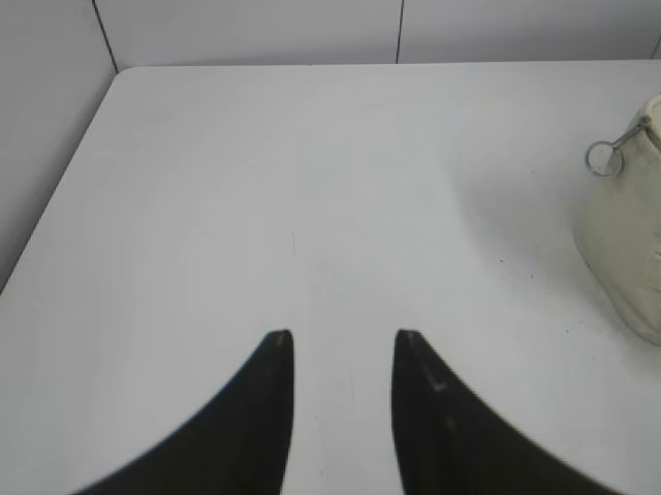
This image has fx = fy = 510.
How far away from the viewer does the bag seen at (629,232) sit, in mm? About 384 millimetres.
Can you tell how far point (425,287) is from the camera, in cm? 43.8 centimetres, roughly.
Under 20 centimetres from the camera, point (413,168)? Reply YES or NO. NO
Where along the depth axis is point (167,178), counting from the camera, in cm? I'd estimate 53.4 centimetres.
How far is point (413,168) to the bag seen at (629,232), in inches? Close to 8.7 inches.
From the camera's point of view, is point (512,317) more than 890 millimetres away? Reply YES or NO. NO
